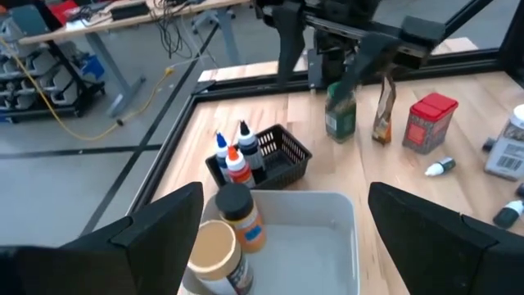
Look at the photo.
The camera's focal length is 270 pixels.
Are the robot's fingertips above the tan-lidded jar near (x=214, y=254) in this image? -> yes
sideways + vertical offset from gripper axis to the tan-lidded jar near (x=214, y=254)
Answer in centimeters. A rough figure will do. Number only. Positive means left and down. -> [6, 14]
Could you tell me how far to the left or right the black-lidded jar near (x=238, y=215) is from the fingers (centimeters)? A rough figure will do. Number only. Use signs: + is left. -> 4
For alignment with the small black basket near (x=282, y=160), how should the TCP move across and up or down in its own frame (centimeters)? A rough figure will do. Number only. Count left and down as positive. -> [-2, 14]
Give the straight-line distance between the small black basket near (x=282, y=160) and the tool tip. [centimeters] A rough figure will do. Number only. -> 40
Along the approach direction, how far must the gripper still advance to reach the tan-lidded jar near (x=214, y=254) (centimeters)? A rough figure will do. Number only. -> 13
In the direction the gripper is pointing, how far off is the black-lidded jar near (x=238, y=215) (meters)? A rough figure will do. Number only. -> 0.18
